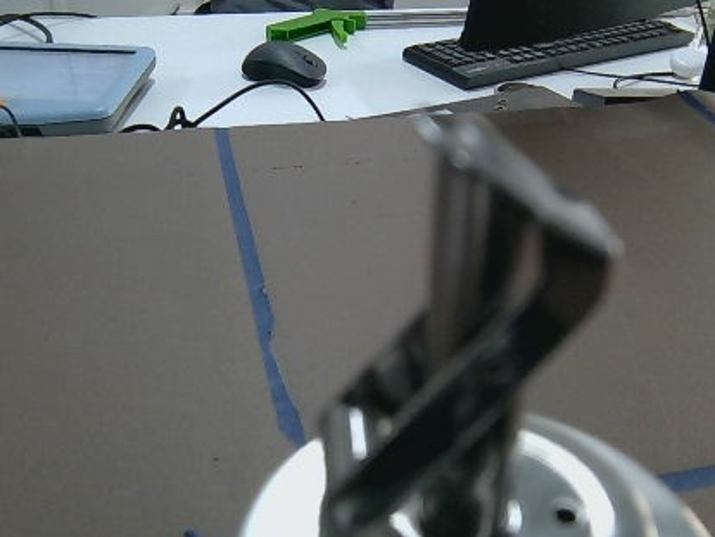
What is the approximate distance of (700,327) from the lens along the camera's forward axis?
0.42 m

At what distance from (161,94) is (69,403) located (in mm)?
662

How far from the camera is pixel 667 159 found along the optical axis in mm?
602

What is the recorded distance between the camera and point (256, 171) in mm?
558

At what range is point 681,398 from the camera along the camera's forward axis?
1.218 ft

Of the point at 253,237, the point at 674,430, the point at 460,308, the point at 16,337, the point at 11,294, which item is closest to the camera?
the point at 460,308

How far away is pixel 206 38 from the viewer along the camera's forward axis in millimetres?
1138

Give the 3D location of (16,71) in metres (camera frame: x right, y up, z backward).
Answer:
(-0.385, 0.222, -0.918)

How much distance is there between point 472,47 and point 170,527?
513 mm

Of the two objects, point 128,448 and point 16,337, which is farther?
point 16,337

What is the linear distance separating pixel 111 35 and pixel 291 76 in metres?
0.31

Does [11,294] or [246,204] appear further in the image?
[246,204]

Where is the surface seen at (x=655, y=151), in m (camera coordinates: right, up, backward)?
(0.227, 0.089, -0.614)

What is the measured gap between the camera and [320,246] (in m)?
0.47

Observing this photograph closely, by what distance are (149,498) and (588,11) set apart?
617 millimetres

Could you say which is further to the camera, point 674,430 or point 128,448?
point 674,430

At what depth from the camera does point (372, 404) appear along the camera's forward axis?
0.19m

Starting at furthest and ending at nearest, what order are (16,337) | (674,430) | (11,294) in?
(11,294), (16,337), (674,430)

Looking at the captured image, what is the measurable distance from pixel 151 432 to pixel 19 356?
0.09 m

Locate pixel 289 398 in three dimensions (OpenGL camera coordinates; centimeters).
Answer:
(-3.1, -5.9, -36.1)

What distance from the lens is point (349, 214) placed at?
0.51 meters

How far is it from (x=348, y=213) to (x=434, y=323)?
13.58 inches

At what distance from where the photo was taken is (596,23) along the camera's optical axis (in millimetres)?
760
